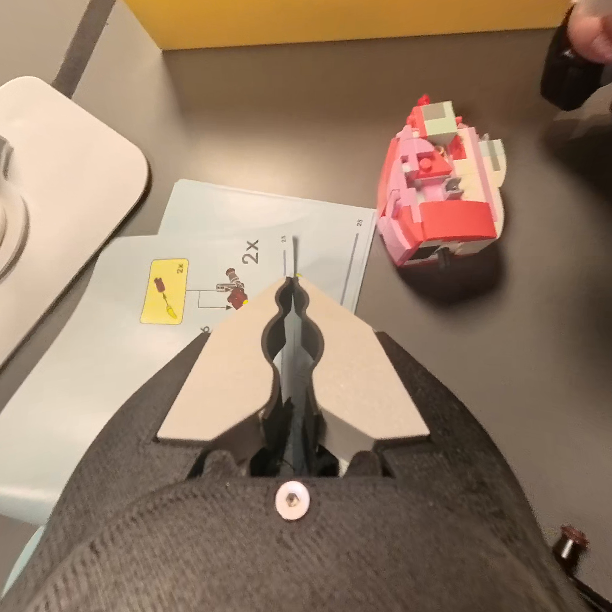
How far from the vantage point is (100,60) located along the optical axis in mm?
204

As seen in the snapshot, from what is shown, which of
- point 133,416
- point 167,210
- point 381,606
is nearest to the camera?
point 381,606

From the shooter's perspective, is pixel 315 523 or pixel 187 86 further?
pixel 187 86

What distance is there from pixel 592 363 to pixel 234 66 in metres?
0.263

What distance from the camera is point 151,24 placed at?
0.178m

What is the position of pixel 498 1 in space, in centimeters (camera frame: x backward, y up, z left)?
(-15.2, 15.7, -9.8)

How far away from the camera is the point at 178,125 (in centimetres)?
18.5

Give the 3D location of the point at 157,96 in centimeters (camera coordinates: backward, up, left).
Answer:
(-19.1, 14.3, 10.3)

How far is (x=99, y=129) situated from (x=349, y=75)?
16.8cm

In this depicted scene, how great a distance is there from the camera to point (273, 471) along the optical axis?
0.135m

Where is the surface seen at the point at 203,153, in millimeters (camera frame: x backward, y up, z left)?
(-178, 97, 66)

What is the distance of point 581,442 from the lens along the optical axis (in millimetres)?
126

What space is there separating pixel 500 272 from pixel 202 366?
14.5cm

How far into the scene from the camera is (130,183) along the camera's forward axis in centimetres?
17.6

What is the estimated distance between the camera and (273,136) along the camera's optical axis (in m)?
0.174

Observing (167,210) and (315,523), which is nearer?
(315,523)

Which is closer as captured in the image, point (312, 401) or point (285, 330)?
point (312, 401)

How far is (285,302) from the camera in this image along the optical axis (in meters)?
0.122

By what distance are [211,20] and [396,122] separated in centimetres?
13.1

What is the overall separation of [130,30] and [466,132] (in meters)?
0.250

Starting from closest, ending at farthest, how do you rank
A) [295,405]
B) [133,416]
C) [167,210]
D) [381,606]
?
[381,606], [133,416], [295,405], [167,210]

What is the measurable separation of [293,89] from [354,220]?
0.099m

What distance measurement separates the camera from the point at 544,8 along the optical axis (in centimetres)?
15.4
